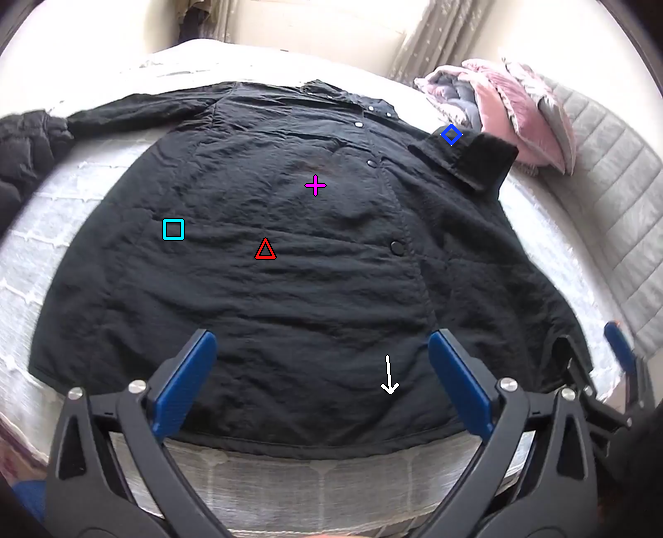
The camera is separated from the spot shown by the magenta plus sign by 0.301 m.
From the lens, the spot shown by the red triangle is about 0.228 m away.
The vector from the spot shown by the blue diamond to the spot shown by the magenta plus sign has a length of 0.388 m.
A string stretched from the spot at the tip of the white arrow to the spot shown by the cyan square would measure 0.232 m.
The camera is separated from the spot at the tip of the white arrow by 0.163 m.
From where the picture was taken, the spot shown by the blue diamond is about 0.461 m away.
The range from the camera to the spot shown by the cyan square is 0.213 m.
